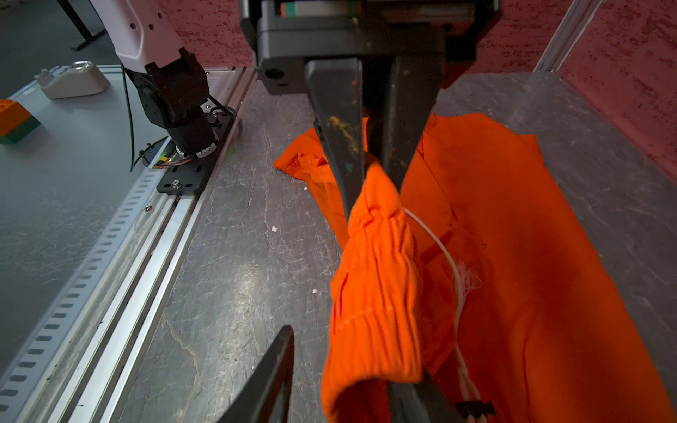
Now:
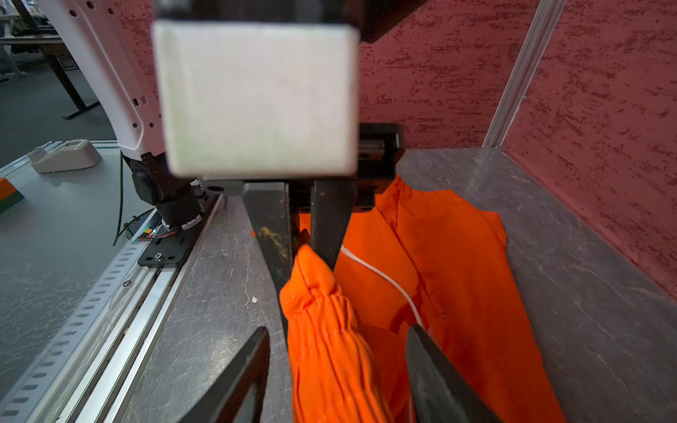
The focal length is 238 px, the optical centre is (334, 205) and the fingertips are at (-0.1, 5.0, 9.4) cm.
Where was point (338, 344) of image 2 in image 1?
[388, 261]
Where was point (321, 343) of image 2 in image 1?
[371, 257]
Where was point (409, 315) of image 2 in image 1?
[438, 249]
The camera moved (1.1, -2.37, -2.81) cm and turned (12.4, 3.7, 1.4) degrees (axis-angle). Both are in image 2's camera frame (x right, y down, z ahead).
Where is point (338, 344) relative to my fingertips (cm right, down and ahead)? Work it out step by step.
In image 1: (388, 261)
Lens distortion: small
With the camera's turn undone = (388, 261) rotated by (-12.4, -3.7, -1.4) degrees = (378, 317)
Disparity in x = 378 - 338 = 40 px
Pixels from centre = 378 - 334 = 44 px
Depth = (focal length * move right - pixels from centre * move ahead) / disparity = (238 * 1.1 - 44 * (-2.81)) / 40 = (261.8 - (-123.64)) / 40 = 385.44 / 40 = 9.6 cm
Right of the camera ≈ 0.1 cm
Down from the camera ≈ 5.3 cm
Offset = (right, down, depth) - fingertips = (0.1, 5.3, 9.6) - (-0.1, 5.0, 9.4) = (0.2, 0.3, 0.2) cm
Between the fingers? yes
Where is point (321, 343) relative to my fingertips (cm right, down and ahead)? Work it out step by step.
In image 1: (371, 257)
Lens distortion: small, but non-square pixels can throw off triangulation
Depth ≈ 8.9 cm
Right of the camera ≈ -0.5 cm
Down from the camera ≈ 4.8 cm
Offset = (right, down, depth) - fingertips = (-0.5, 4.8, 8.9) - (-0.1, 5.0, 9.4) = (-0.4, -0.2, -0.5) cm
Between the fingers? yes
